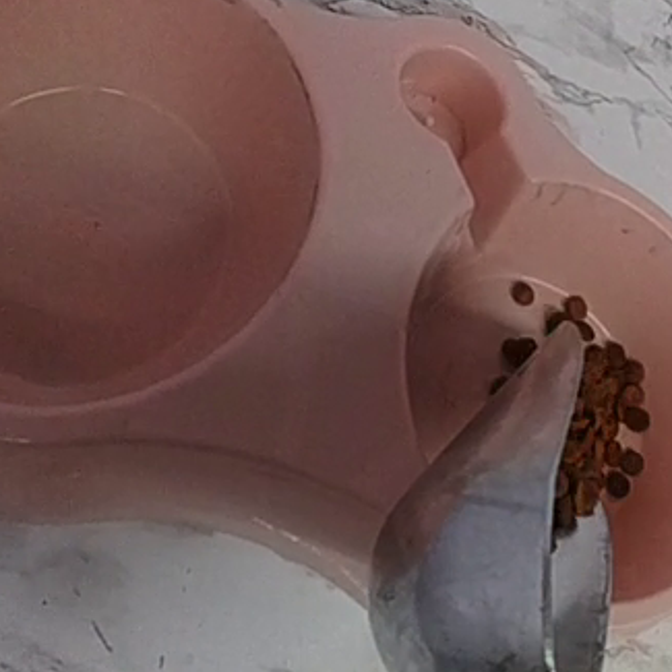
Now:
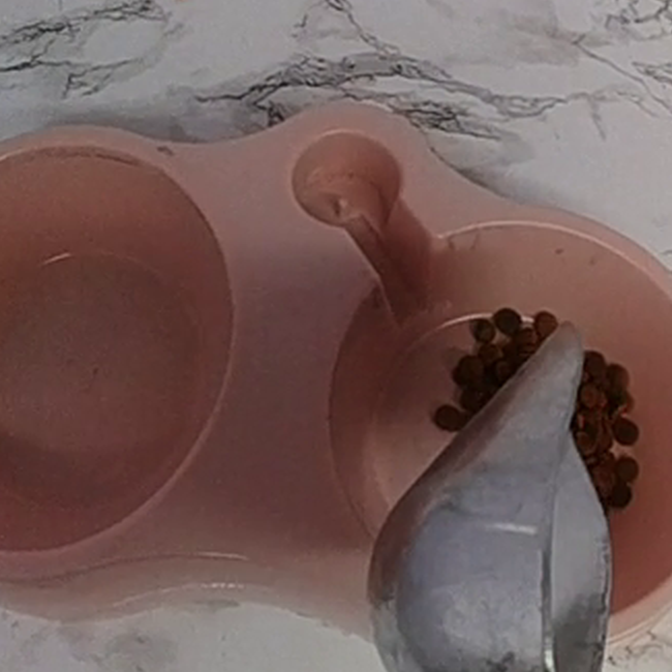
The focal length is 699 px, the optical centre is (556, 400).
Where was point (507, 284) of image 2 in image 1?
[568, 249]
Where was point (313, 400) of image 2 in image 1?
[392, 305]
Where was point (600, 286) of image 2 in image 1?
[651, 276]
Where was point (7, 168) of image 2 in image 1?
out of view
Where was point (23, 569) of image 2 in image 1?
out of view
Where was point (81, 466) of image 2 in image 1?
[55, 330]
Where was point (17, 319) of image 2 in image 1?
[16, 141]
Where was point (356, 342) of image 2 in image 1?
[436, 260]
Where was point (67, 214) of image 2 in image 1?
[120, 38]
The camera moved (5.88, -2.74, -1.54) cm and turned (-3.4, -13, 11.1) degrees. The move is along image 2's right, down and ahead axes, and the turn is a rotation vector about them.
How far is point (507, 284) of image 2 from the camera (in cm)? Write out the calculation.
Match in image 1: (568, 249)
Lens distortion: small
With the camera's turn undone = (568, 249) rotated by (3.4, 13, -11.1) degrees = (695, 185)
Shift in x = 695 - 507 = 188 px
Pixels from centre = 695 - 556 = 139 px
Depth = (focal length × move right - pixels from centre × move ahead) / shift = (699 × 5.88 - 139 × (-1.54)) / 188 = (4110.12 - (-214.06)) / 188 = 4324.18 / 188 = 23.0 cm
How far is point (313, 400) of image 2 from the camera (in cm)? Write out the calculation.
Match in image 1: (392, 305)
Lens distortion: too large to triangulate
Depth by eye ≈ 17.9 cm
